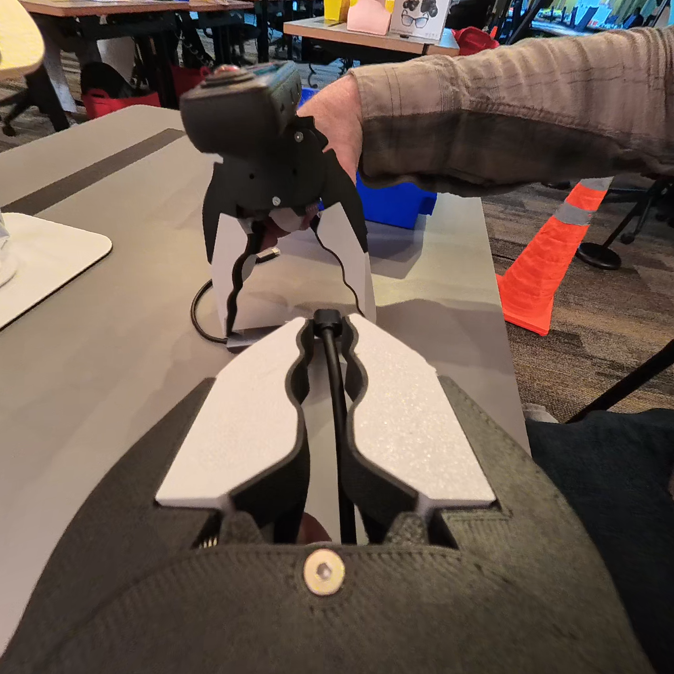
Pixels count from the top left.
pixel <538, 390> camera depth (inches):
47.8
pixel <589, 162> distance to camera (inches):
11.9
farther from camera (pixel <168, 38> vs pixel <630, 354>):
pixel <168, 38>
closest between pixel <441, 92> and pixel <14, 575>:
pixel <14, 575>
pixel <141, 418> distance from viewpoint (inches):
9.1
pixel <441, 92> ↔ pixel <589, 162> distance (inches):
5.9
